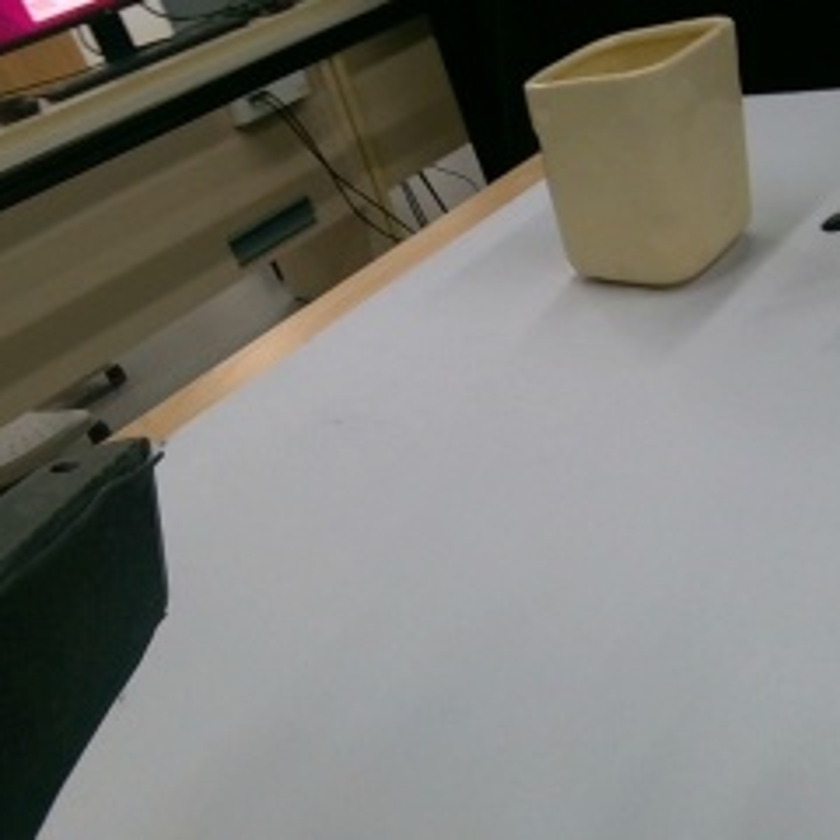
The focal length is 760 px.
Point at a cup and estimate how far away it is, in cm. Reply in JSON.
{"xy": [638, 99], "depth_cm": 33.3}
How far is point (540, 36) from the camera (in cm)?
131.9
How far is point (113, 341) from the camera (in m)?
1.438
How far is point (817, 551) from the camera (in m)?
0.233
